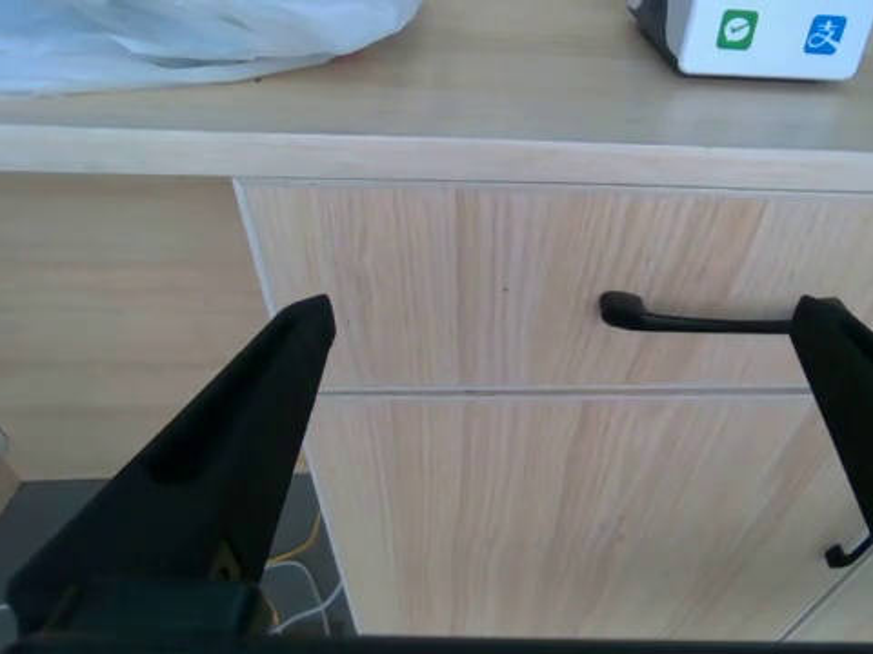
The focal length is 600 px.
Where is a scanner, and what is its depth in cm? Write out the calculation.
Pixel: (762, 33)
Endpoints: (650, 40), (866, 40)
Size in the image = 866 - 650 = 216 px
Real size ~ 10.4 cm
Distance = focal length * real size / size in the image = 600 * 10.4 / 216 = 28.9 cm
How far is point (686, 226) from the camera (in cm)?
26.2
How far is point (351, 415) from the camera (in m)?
0.337
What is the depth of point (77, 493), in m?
1.146
